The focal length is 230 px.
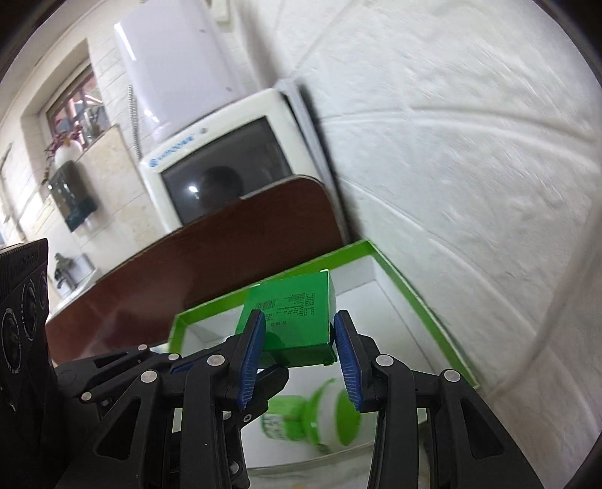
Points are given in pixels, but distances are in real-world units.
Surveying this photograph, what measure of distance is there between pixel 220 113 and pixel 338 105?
152 millimetres

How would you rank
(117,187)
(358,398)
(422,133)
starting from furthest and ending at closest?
(117,187), (422,133), (358,398)

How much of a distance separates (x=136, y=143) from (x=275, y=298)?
19.52 inches

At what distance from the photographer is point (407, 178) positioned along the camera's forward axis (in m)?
0.128

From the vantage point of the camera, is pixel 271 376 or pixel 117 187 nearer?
pixel 271 376

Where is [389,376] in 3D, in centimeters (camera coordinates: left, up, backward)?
(-3.0, -3.9, -6.5)

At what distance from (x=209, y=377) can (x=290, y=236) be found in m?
0.205

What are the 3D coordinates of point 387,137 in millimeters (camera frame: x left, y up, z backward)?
(-56, 76, -126)

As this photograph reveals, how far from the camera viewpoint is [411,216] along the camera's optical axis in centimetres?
14.3

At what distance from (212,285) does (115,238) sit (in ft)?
2.409

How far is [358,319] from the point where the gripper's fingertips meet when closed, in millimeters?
149

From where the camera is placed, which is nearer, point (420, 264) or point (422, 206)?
point (422, 206)

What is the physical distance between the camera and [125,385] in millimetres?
81

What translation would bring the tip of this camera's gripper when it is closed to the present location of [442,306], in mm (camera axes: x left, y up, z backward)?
(-102, 2, -12)

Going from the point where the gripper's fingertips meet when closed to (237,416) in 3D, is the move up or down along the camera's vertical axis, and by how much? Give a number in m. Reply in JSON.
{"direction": "down", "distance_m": 0.032}

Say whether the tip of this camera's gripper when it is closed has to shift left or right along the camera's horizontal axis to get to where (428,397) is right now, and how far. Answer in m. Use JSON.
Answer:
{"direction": "right", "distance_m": 0.041}

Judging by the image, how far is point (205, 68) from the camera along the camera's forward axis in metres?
0.215

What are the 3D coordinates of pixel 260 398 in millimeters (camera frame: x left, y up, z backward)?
(18, -68, -95)

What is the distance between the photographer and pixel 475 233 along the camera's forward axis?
0.085 metres

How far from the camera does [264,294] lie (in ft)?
0.435

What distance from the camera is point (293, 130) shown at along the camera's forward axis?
0.250 meters

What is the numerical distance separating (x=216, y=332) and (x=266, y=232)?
161 mm

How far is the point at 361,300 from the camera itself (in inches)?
10.88

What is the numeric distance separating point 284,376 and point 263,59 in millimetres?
499

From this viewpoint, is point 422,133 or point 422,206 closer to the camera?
point 422,133

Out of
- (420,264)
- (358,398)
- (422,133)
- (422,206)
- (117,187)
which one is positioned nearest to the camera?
(358,398)

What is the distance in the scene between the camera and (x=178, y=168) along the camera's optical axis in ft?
0.813
